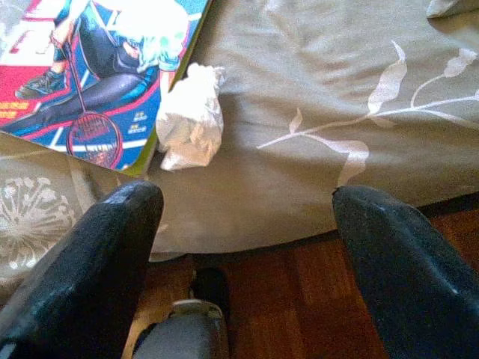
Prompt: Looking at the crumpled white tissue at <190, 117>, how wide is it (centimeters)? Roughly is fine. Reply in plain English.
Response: In reality, the crumpled white tissue at <190, 117> is 4 centimeters wide.

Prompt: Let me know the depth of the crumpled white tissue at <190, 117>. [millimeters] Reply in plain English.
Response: From the viewpoint of this photo, the crumpled white tissue at <190, 117> is 177 millimeters away.

